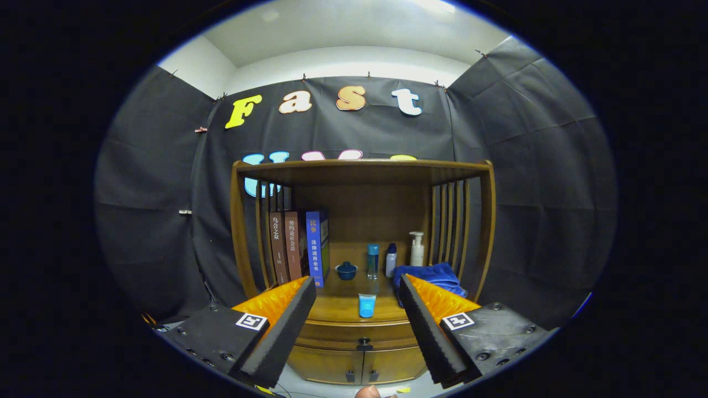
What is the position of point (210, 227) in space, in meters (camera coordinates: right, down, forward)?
(-0.979, 0.161, 0.902)

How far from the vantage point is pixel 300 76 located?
40.21 inches

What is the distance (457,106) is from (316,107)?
1.020 m

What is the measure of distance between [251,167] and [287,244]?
264mm

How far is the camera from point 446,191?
0.550 meters

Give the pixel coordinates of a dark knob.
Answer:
(364, 344)

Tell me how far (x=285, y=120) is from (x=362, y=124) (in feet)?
1.635

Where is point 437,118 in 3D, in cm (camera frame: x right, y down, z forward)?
(54.6, -69.8, 102.0)

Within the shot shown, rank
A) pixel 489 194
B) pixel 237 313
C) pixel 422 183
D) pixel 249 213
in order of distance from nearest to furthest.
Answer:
pixel 237 313 → pixel 489 194 → pixel 422 183 → pixel 249 213

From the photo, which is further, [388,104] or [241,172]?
[388,104]

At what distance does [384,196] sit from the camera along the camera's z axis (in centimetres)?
65.4

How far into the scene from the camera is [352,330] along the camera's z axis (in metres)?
0.299

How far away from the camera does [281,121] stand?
980 mm

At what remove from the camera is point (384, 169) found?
0.363 meters

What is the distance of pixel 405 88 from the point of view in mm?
1042

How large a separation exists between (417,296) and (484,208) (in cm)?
33.2

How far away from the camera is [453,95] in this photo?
3.311ft

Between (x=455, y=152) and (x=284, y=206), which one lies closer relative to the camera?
(x=284, y=206)
